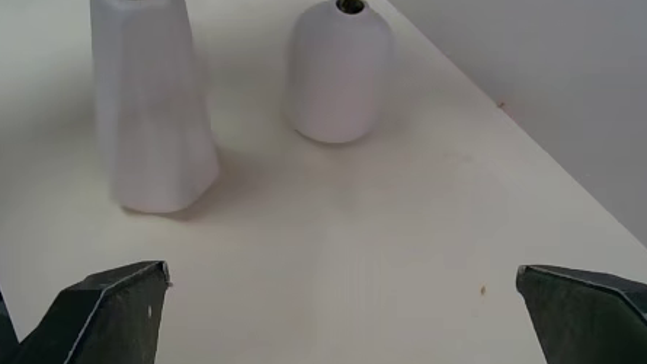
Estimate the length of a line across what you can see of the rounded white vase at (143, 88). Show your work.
Physical span ≈ 5.5 cm
Opposite edges: (94, 98), (202, 78)
Apparent span = √((202 - 94)² + (98 - 78)²) = 110 px
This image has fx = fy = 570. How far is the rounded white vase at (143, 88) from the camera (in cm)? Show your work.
Distance = focal length × physical span / apparent span = 570 × 5.5 / 110 = 28.5 cm
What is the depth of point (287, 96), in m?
0.39
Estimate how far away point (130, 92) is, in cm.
27.7
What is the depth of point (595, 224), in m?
0.40
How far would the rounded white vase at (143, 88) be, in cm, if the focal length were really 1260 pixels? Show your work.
Distance = focal length × physical span / apparent span = 1260 × 5.5 / 110 = 63.0 cm
